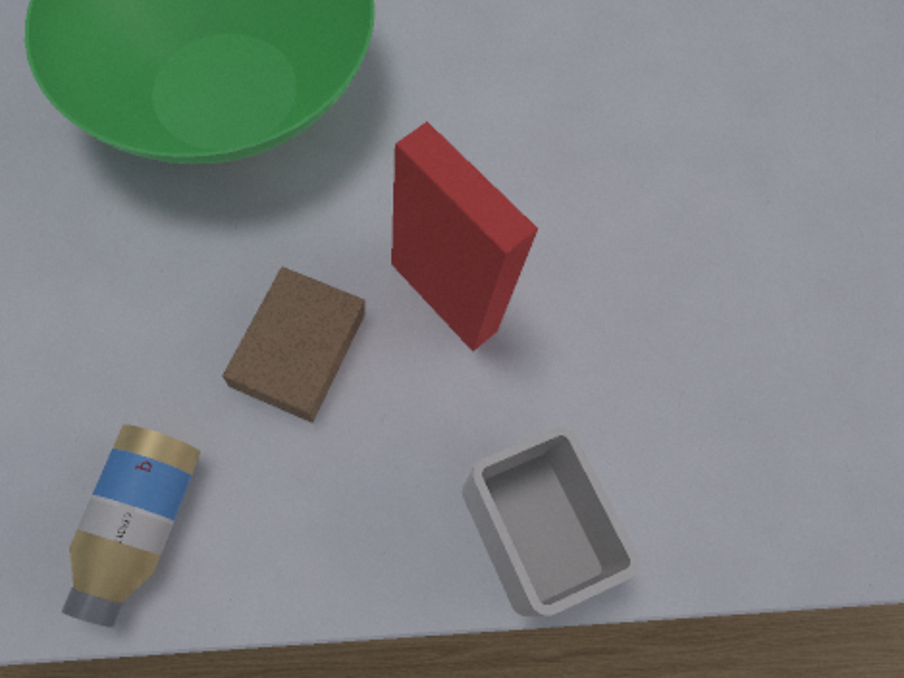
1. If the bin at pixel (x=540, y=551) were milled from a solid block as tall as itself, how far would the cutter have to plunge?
5.8 centimeters
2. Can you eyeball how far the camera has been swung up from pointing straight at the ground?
21 degrees
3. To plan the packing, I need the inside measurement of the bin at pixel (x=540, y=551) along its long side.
7.7 centimeters
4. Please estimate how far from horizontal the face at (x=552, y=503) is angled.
0 degrees
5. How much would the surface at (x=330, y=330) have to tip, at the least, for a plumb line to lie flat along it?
90 degrees
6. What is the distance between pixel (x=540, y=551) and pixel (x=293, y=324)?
20.7 centimeters
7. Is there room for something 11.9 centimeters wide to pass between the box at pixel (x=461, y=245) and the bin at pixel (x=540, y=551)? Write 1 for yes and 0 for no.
0
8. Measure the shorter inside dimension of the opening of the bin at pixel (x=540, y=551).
5.4 centimeters
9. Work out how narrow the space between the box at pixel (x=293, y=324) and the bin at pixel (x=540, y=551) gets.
10.4 centimeters
